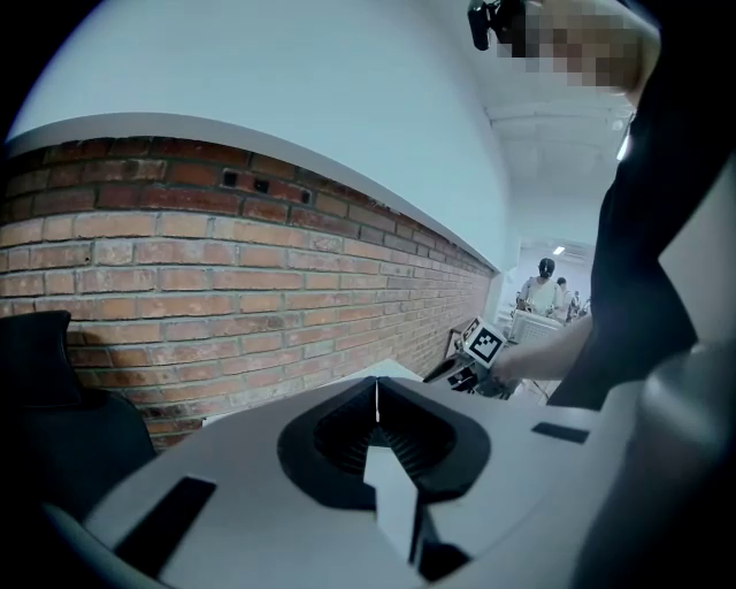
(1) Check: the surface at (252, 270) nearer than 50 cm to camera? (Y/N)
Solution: Y
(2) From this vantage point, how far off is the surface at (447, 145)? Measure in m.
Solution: 0.600 m
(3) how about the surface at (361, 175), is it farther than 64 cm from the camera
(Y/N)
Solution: N
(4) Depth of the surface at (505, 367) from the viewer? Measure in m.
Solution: 0.281 m
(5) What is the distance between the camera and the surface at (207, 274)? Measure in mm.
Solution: 310 mm
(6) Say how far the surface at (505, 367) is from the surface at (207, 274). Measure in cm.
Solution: 66.9 cm
